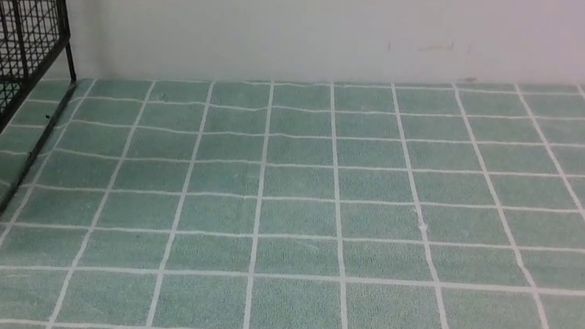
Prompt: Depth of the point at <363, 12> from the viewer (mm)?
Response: Approx. 562 mm

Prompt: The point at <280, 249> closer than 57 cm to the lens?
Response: Yes

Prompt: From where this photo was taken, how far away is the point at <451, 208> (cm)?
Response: Approx. 44.1 cm

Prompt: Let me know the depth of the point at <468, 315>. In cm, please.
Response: Approx. 36.0 cm

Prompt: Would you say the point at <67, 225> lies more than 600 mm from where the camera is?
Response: No

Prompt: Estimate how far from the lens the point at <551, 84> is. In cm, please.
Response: Approx. 59.5 cm

